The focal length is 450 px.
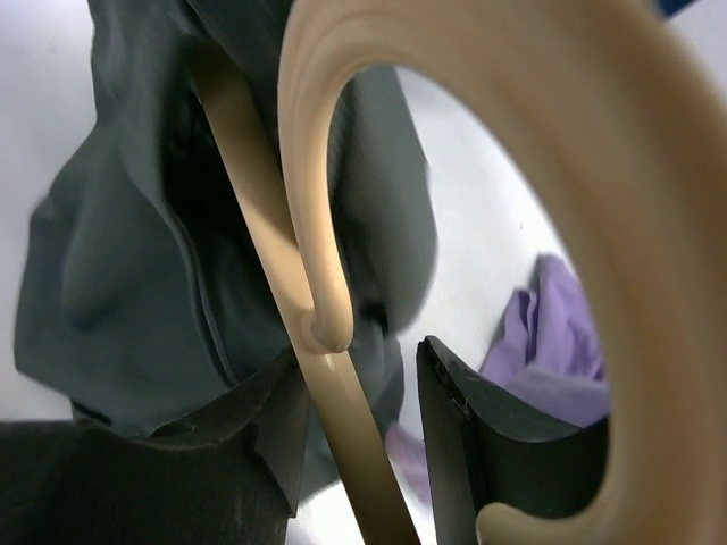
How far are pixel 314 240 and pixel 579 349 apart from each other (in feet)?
1.230

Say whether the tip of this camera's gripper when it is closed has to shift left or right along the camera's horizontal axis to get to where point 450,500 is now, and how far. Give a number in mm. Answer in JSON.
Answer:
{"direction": "right", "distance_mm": 18}

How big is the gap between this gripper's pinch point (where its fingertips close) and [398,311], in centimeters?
3.0

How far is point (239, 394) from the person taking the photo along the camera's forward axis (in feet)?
0.311

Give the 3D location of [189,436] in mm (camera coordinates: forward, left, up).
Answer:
(70, 28, -25)

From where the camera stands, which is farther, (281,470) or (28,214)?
(28,214)

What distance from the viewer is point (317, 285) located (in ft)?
0.338

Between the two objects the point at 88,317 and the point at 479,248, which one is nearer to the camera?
the point at 88,317

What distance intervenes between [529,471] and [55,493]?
0.043 m

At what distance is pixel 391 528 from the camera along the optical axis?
0.361 feet

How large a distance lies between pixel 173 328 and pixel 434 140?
28.5 centimetres

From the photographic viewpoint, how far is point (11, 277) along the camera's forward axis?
0.285m

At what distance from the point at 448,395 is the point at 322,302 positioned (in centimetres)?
3.5

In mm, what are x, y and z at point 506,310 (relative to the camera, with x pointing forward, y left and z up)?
(408, -125, -32)

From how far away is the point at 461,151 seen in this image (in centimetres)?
42.7

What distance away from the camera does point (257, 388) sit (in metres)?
0.097

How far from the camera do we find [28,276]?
0.280m

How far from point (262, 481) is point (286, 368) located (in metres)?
0.036

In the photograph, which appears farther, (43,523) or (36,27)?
(36,27)

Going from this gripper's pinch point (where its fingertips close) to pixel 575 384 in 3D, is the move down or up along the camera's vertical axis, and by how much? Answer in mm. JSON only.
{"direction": "down", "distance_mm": 31}

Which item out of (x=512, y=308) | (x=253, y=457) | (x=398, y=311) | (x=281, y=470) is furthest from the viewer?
(x=512, y=308)

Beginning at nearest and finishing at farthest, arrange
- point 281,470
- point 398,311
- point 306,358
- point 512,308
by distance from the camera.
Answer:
point 281,470, point 306,358, point 398,311, point 512,308

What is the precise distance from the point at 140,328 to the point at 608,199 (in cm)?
27.9

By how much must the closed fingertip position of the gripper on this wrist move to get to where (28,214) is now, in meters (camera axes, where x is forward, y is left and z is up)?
(0.146, 0.225, 0.064)

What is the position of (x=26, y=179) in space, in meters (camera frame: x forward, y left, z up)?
(0.298, 0.231, 0.065)

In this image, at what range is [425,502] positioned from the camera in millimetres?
349

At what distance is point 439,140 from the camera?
1.380 feet
